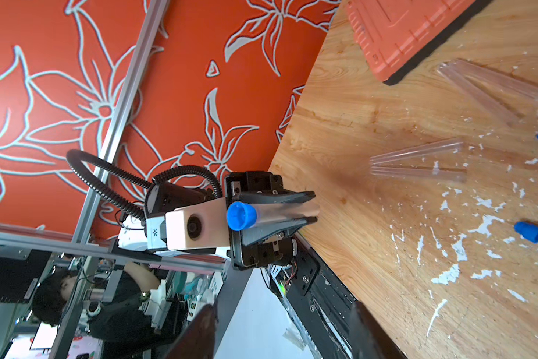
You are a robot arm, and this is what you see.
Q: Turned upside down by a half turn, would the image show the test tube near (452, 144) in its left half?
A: Yes
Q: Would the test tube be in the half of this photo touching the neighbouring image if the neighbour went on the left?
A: No
